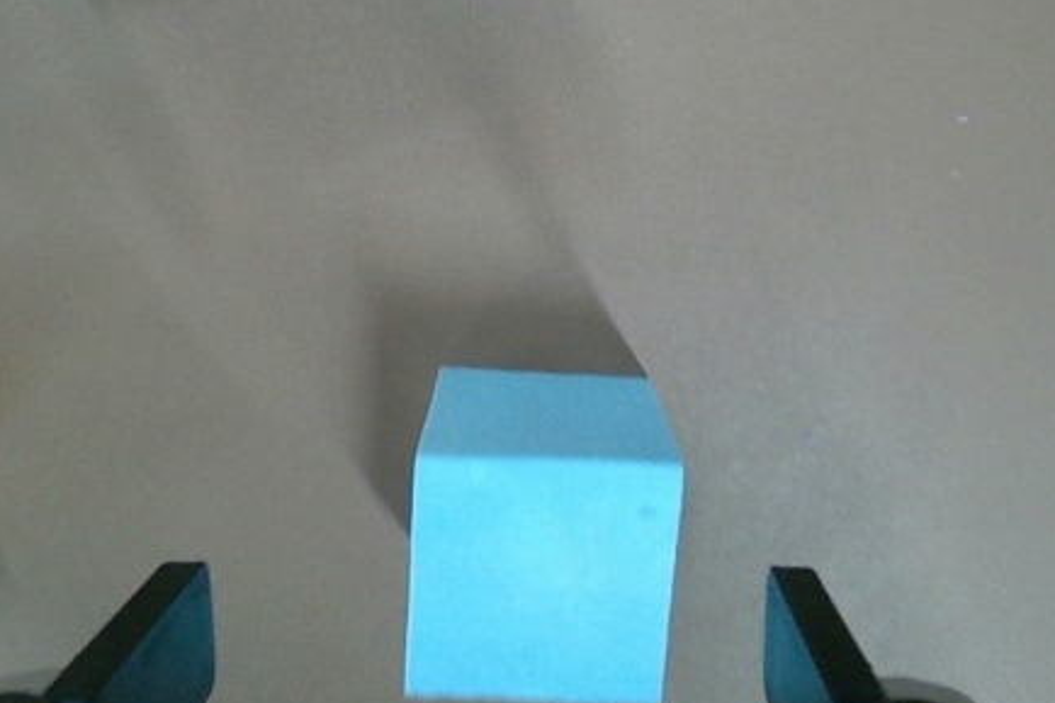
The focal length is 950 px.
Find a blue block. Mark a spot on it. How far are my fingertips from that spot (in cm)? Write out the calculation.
Where the fingertips would meet: pixel (488, 619), depth ≈ 16.4 cm
Blue block: pixel (545, 536), depth ≈ 21.2 cm
Ahead = object depth − fingertip depth = 21.2 − 16.4 = 4.8 cm
Right of the fingertips ≈ 1.0 cm
Down from the fingertips ≈ -0.1 cm
Total distance = √(ahead² + right² + down²) = √(4.8² + 1.0² + (-0.1)²) = 4.9 cm
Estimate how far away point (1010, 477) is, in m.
0.271
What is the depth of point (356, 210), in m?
0.252
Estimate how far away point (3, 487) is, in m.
0.266
